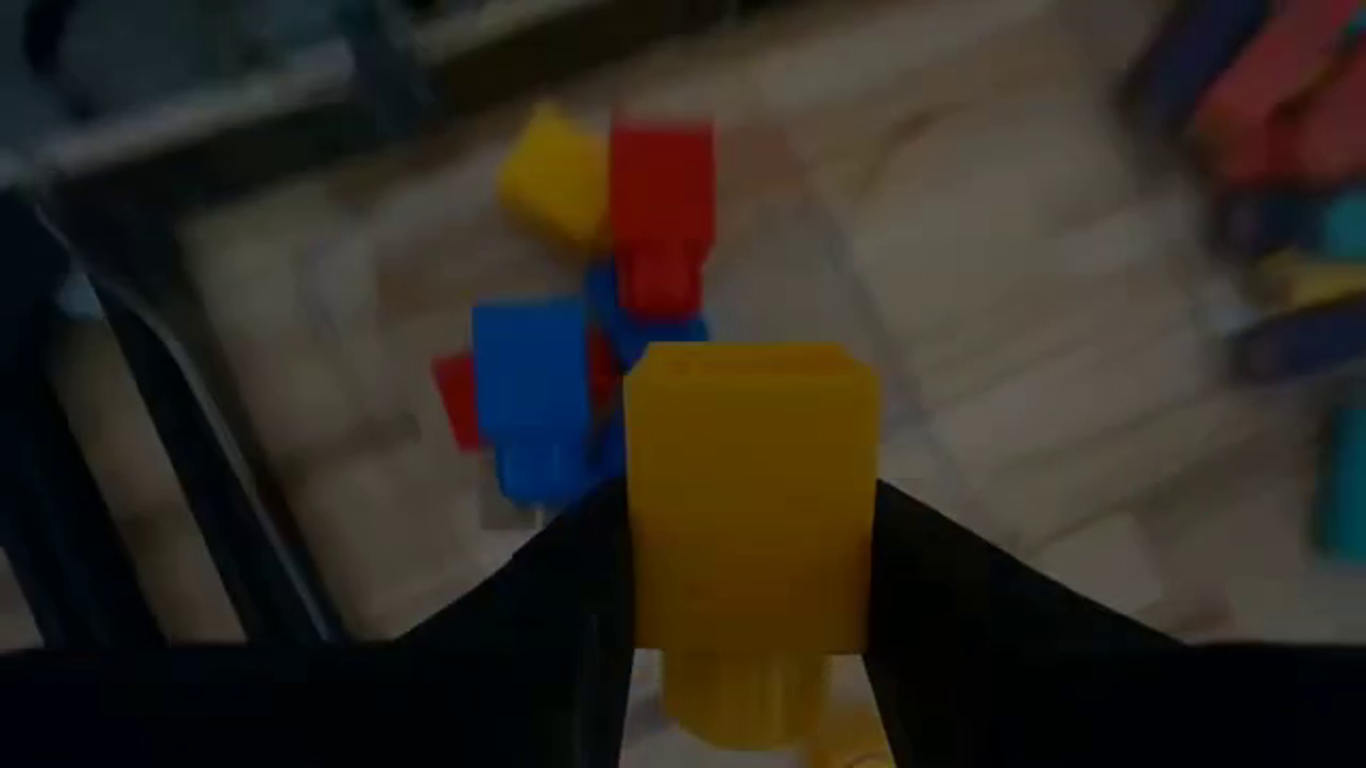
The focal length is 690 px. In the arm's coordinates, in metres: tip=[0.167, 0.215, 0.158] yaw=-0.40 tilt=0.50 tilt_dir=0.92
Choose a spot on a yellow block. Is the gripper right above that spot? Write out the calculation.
Yellow block: at (752, 502)
Going straight down, the gripper lands at: (751, 510)
Error right in the image ≈ -0.005 m
Error up in the image ≈ 0.001 m
Image right, in the arm's axes = (cos(yaw), sin(yaw)) = (cos(-0.40), sin(-0.40)) = (0.921, -0.389)
Image up, in the arm's axes = (-sin(yaw), cos(yaw)) = (0.389, 0.921)
Move = error right * image right + error up * image up = -0.005 * (0.921, -0.389) + 0.001 * (0.389, 0.921) = (-0.004, 0.003) m
Target = tip + move = (0.167, 0.215) + (-0.004, 0.003) = (0.163, 0.218) m
Length of the move = sqrt((-0.004)^2 + 0.003^2) = 0.005 m
Lined up (within 0.02 m)? 0.005 < 0.02, so yes
